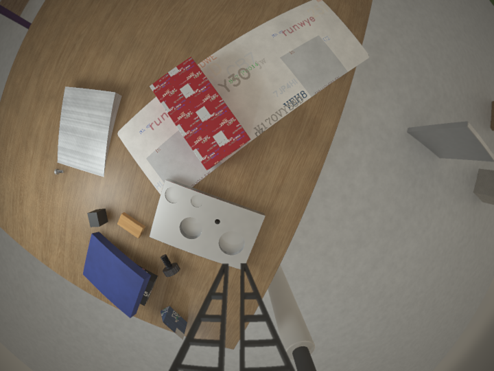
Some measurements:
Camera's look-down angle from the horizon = 82°
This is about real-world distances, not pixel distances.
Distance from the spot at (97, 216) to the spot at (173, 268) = 7.9 inches
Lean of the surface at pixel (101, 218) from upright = 1°
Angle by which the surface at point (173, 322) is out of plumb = 0°
